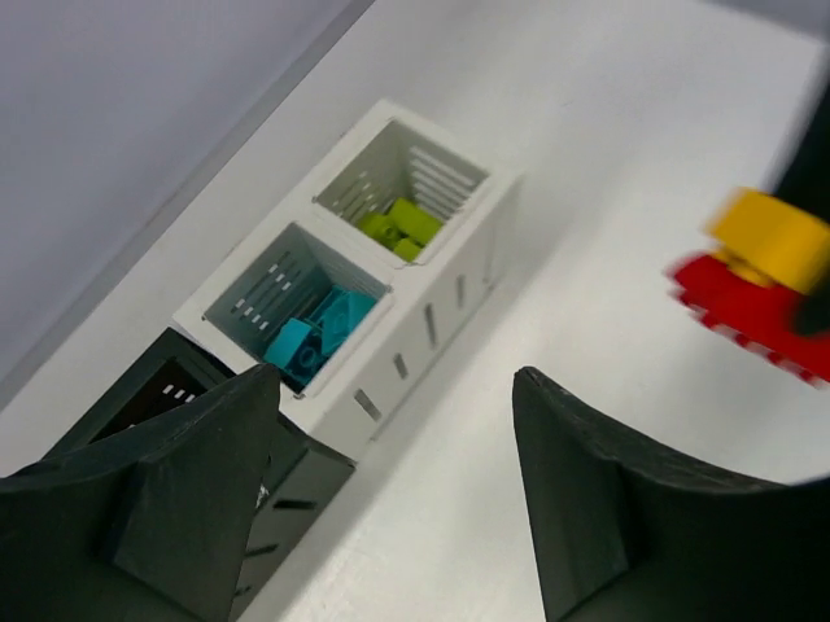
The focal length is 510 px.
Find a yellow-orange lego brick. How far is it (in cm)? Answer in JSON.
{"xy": [773, 240], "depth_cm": 15.2}
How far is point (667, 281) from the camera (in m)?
0.395
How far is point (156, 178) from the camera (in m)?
0.459
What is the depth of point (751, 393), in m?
0.360
